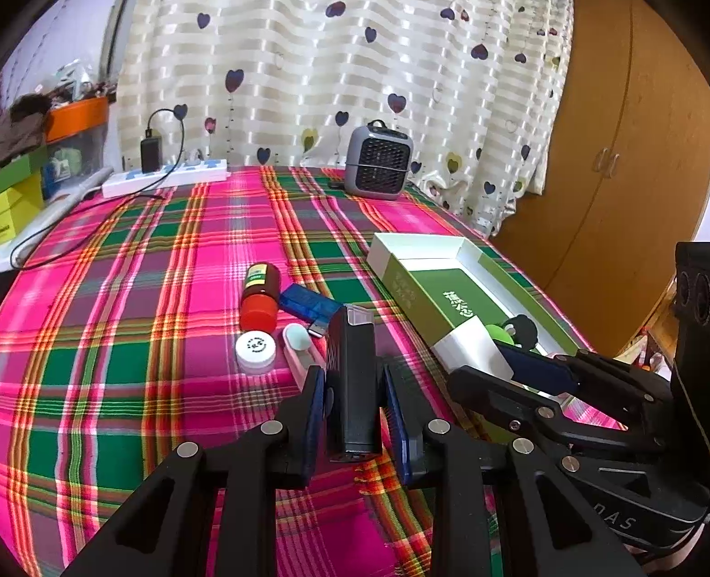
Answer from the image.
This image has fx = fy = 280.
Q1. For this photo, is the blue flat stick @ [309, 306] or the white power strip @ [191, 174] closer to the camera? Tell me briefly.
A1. The blue flat stick is nearer the lens.

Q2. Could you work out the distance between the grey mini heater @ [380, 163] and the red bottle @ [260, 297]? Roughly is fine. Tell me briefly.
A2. Close to 362 mm.

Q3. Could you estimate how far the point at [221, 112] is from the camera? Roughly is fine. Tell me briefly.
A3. 553 mm or so.

